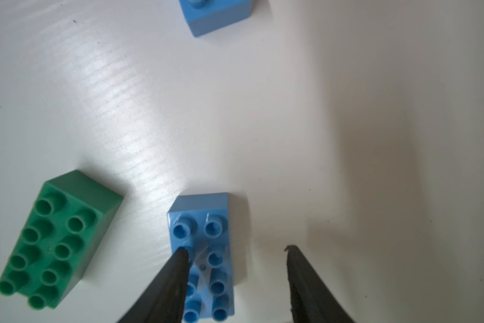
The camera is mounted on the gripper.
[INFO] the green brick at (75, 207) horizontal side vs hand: left
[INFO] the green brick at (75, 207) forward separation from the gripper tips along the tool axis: 1.0 centimeters
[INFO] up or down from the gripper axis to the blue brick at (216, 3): up
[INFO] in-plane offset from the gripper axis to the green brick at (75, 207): left 7.9 centimeters, up 2.2 centimeters
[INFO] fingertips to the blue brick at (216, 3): 11.1 centimeters
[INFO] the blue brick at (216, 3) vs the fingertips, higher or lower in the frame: higher
